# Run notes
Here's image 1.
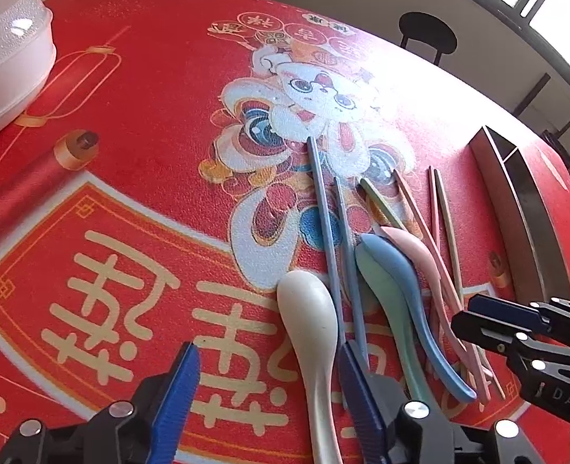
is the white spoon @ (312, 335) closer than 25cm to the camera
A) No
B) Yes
B
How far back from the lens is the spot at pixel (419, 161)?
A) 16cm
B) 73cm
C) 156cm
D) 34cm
D
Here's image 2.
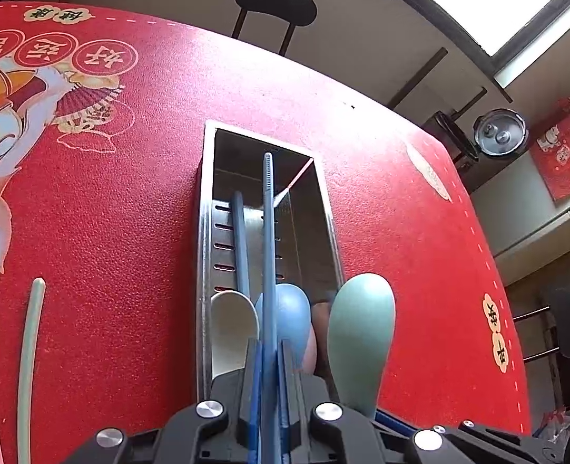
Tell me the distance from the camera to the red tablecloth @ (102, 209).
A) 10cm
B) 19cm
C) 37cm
B
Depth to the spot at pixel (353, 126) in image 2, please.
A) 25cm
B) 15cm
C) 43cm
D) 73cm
C
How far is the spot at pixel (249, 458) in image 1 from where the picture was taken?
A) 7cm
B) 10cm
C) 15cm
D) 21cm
C
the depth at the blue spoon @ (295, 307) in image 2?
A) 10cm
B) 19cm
B
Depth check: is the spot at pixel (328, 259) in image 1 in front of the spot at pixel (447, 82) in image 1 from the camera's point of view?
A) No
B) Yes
B
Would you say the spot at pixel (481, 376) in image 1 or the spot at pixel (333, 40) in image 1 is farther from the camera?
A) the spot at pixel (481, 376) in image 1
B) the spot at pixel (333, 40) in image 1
B
